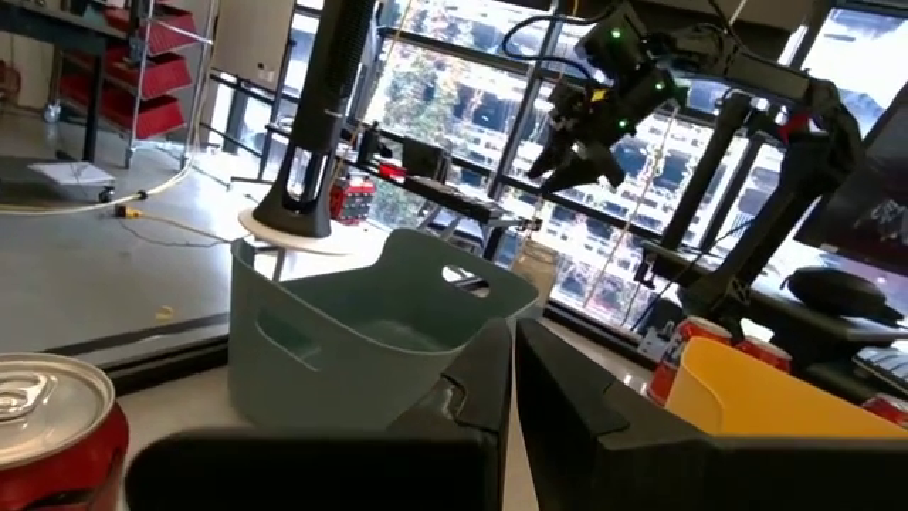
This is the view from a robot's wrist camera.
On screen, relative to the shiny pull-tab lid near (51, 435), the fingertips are higher.
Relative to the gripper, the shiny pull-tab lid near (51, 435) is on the left.
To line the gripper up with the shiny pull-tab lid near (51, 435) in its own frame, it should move 127 mm to the left and 37 mm down.
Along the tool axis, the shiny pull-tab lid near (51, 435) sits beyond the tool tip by 9 mm.
